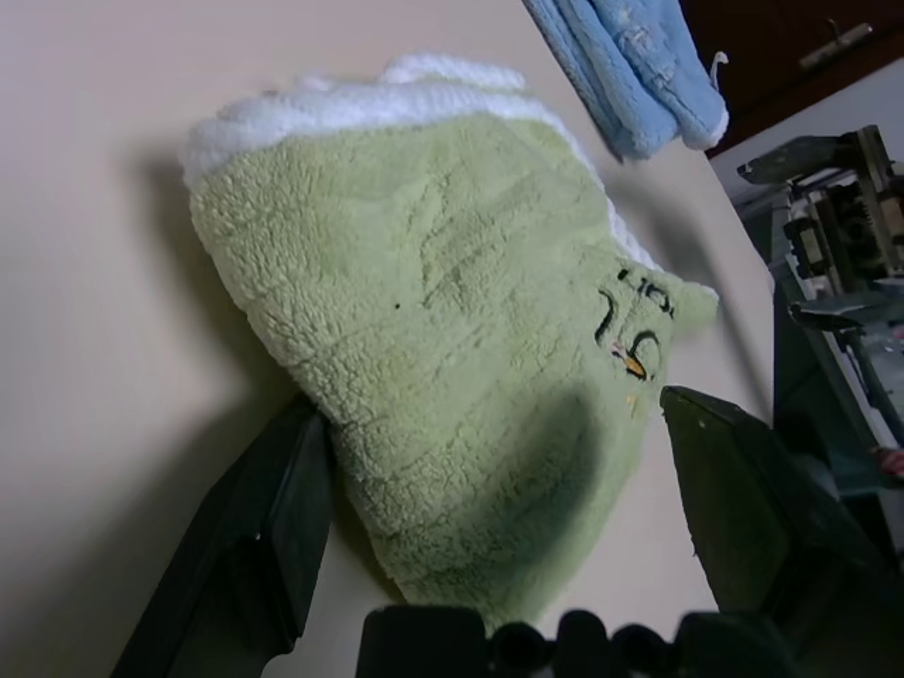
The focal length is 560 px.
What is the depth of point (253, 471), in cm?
8.4
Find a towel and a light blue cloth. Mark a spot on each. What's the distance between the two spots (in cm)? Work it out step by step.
Towel: pixel (353, 271), depth ~ 11.5 cm
Light blue cloth: pixel (626, 52), depth ~ 34.0 cm
Offset across the image ~ 20.8 cm
Depth offset = 34.0 - 11.5 = 22.5 cm
Distance = sqrt(offset across the image**2 + depth offset**2) = sqrt(20.8**2 + 22.5**2) = 30.6 cm
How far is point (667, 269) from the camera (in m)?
0.379
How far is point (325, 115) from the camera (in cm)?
11.9
